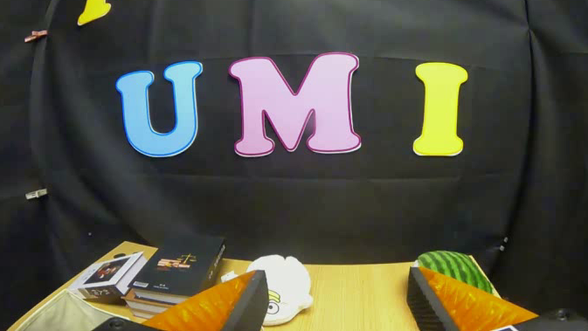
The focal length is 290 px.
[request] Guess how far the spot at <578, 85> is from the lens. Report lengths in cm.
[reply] Around 50.7 cm.
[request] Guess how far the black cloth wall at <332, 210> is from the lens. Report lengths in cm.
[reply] Around 82.9 cm.
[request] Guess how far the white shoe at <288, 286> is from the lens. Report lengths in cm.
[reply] Around 51.6 cm.
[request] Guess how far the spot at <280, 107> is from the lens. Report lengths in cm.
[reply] Around 78.2 cm.
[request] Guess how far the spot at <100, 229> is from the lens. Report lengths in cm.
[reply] Around 92.3 cm.
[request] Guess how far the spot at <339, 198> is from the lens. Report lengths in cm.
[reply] Around 82.2 cm.
